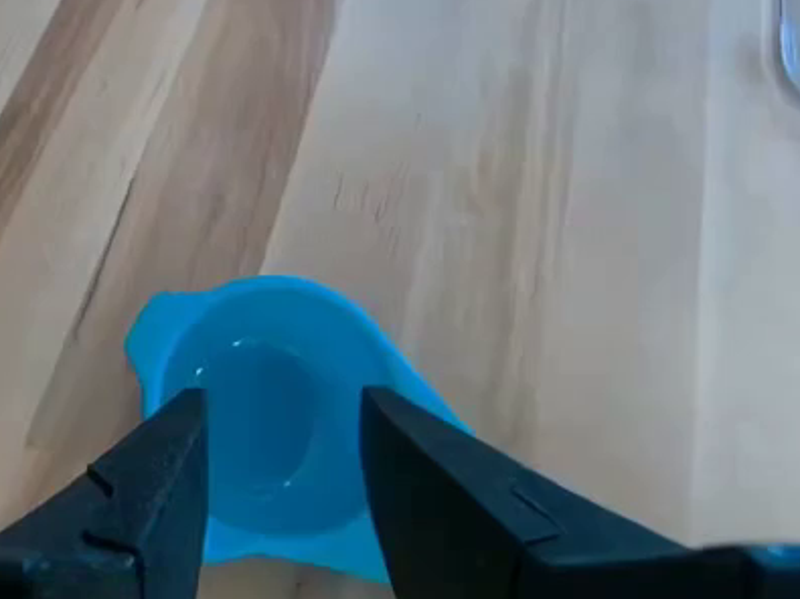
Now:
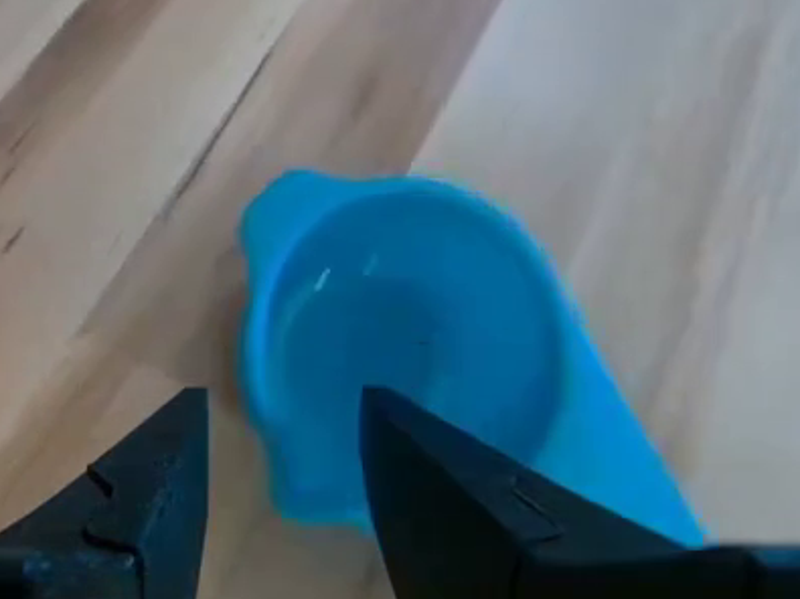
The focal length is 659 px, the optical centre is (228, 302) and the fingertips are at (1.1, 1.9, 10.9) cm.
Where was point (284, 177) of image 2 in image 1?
[154, 299]
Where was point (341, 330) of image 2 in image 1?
[227, 405]
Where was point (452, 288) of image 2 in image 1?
[303, 362]
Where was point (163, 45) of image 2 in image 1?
[41, 199]
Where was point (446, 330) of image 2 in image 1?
[308, 395]
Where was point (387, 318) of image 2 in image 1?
[262, 390]
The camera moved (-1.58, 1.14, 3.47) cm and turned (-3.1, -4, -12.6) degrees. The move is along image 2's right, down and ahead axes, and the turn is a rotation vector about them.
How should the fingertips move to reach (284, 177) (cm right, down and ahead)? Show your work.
Match in image 1: (154, 299)
Lens distortion: small
Corrected for the turn = (154, 299) rotated by (3.1, 4, 12.6) degrees = (206, 253)
Shift in x = 206 - 284 = -78 px
Pixels from centre = 206 - 228 = -22 px
Depth = (focal length * move right - pixels from centre * move ahead) / shift = (659 * (-1.58) - (-22) * 3.47) / (-78) = (-1041.22 - (-76.34)) / (-78) = -964.88 / (-78) = 12.4 cm
Right of the camera = (x - centre x) * depth / focal length = (284 - 228) * 12.4 / 659 = 1.1 cm
Down from the camera = (y - centre y) * depth / focal length = (177 - 302) * 12.4 / 659 = -2.4 cm
From the fingertips = (right, down, depth) - fingertips = (1.1, -2.4, 12.4) - (1.1, 1.9, 10.9) = (0.0, -4.3, 1.5) cm
If I closed now, would that point be between the fingertips? no
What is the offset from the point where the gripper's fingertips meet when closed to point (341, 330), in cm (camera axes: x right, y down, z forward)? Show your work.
Match in image 1: (227, 405)
Lens distortion: small
Corrected for the turn = (227, 405) rotated by (3.1, 4, 12.6) degrees = (254, 371)
Shift in x = 254 - 341 = -87 px
Pixels from centre = 254 - 228 = 26 px
Depth = (focal length * move right - pixels from centre * move ahead) / shift = (659 * (-1.58) - 26 * 3.47) / (-87) = (-1041.22 - 90.22) / (-87) = -1131.44 / (-87) = 13.0 cm
Right of the camera = (x - centre x) * depth / focal length = (341 - 228) * 13.0 / 659 = 2.2 cm
Down from the camera = (y - centre y) * depth / focal length = (330 - 302) * 13.0 / 659 = 0.6 cm
From the fingertips = (right, down, depth) - fingertips = (2.2, 0.6, 13.0) - (1.1, 1.9, 10.9) = (1.1, -1.3, 2.1) cm
If I closed now, would that point be between the fingertips? no
